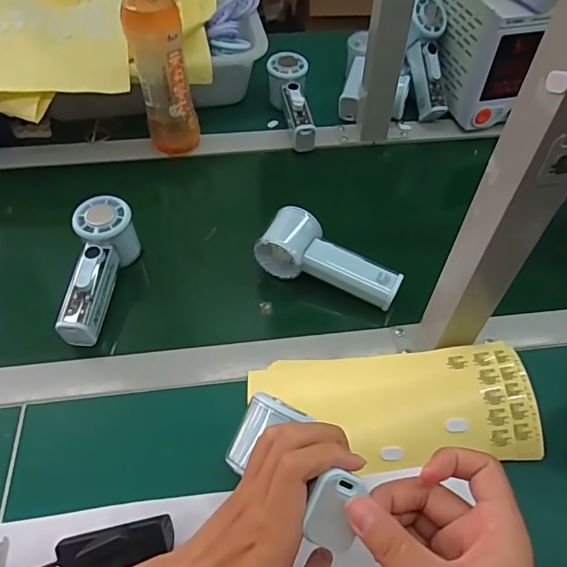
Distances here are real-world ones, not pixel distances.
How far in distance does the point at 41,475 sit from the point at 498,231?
15.85 inches

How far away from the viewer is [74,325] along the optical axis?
0.433 m

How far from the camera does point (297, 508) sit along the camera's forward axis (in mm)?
235

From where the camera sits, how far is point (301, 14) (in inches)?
86.56

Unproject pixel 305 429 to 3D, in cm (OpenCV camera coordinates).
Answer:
(1.3, 8.3, 26.3)

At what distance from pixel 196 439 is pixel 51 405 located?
130mm

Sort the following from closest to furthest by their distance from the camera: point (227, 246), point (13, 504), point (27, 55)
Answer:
point (13, 504)
point (27, 55)
point (227, 246)

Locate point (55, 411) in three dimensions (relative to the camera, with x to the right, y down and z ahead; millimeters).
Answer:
(-200, 113, 409)

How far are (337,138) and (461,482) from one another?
510 mm

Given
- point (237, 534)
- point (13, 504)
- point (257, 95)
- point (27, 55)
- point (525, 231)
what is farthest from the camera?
point (257, 95)

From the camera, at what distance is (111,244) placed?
482mm

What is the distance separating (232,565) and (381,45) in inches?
21.65

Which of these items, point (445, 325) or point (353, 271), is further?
point (353, 271)

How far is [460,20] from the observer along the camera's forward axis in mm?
633

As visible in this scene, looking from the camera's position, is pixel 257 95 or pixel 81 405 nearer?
pixel 81 405

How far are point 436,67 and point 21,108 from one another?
1.731 ft

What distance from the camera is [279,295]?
0.539m

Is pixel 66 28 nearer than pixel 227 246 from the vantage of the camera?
Yes

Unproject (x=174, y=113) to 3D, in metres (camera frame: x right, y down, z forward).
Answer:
(-0.133, -0.206, 0.587)

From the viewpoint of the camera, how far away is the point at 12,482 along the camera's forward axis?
374mm

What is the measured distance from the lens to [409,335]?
460mm

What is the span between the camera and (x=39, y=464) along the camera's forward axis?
0.388 meters

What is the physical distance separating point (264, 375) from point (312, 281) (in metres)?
0.126
